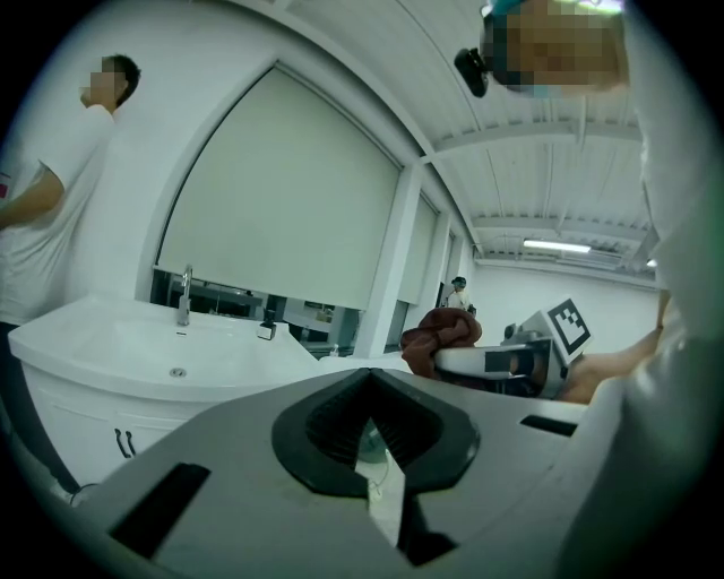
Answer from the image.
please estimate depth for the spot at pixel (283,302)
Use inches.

43.2 inches

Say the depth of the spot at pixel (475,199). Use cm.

210.2 centimeters

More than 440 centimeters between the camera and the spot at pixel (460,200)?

nope

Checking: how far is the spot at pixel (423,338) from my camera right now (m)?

0.197 meters

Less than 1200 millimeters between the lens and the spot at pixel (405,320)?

nope

